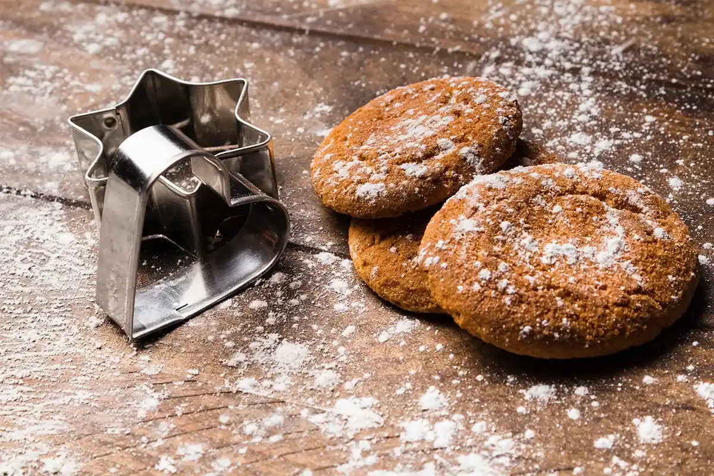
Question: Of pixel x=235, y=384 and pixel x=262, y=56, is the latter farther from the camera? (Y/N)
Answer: Y.

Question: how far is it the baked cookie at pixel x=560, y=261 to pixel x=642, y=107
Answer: About 10.3 cm.

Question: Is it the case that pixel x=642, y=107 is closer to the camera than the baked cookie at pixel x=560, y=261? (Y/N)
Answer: N.

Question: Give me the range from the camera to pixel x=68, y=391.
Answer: About 30.2 cm.

